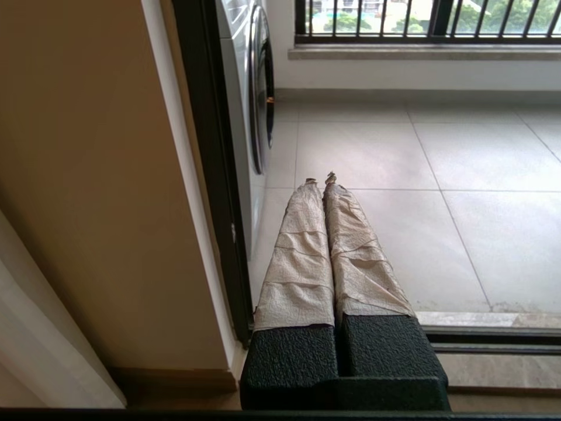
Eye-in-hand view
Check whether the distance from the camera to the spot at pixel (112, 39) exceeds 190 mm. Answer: yes
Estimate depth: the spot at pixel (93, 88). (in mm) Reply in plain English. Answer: Roughly 335 mm.
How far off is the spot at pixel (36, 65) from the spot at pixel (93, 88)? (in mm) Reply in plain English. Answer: About 44 mm, straight-line.
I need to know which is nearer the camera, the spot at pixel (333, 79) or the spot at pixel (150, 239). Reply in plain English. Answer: The spot at pixel (150, 239), I think.
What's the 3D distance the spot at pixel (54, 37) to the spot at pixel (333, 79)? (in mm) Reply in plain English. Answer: Roughly 2201 mm.
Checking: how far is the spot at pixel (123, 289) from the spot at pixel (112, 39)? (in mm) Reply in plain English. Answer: Somewhere around 316 mm.
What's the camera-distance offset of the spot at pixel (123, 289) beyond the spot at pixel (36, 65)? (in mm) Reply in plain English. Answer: Approximately 186 mm.
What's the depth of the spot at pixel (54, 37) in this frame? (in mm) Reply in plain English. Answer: The camera is 305 mm from the spot at pixel (54, 37).
